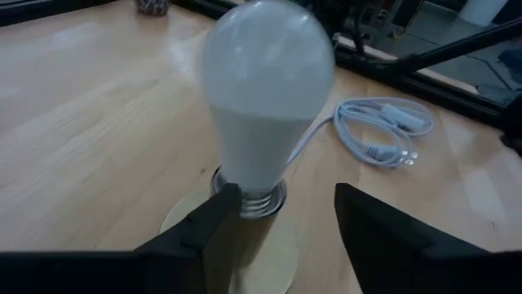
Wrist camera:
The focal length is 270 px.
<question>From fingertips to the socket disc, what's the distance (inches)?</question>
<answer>4.0</answer>
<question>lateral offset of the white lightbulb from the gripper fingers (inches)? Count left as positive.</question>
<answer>0.3</answer>
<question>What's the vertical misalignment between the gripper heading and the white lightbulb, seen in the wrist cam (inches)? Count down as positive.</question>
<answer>-2.1</answer>
